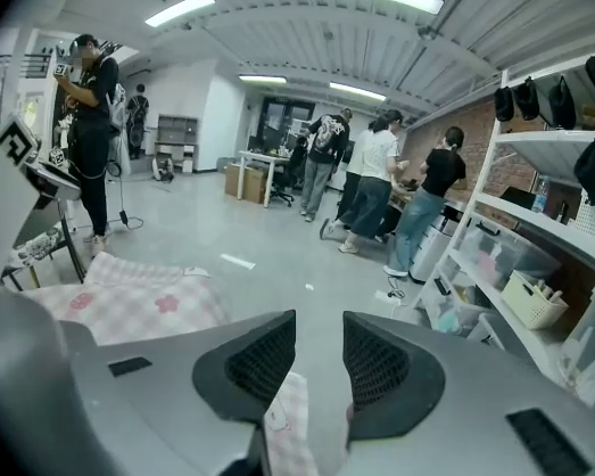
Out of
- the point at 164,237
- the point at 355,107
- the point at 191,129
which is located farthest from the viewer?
the point at 355,107

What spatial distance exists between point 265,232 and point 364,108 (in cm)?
441.2

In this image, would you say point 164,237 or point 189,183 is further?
point 189,183

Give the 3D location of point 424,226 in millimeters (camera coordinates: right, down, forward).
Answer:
(1269, -111, 1436)

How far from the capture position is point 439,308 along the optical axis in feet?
2.70

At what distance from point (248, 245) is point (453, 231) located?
6.492 feet

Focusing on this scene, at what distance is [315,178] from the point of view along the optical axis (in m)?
2.27

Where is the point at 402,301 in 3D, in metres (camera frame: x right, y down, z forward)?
(0.882, 0.558, 1.266)

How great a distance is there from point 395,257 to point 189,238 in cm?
203.8

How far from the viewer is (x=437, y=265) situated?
3.379 ft

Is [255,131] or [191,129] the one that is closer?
[191,129]

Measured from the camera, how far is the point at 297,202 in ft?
10.45

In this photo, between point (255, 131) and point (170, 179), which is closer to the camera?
point (170, 179)

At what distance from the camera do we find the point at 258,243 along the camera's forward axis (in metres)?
1.70

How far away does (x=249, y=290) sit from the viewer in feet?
3.77

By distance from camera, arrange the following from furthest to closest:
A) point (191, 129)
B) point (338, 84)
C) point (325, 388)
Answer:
point (191, 129), point (338, 84), point (325, 388)

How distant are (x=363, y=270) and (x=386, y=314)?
55.2 centimetres

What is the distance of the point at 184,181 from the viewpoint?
3.07 metres

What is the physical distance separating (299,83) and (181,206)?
13.482ft

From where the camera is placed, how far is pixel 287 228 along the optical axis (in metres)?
2.12

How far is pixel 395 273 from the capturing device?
5.134ft

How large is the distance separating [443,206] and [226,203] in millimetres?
2737

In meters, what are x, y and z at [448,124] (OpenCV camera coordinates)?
(2.559, -1.970, 1.924)
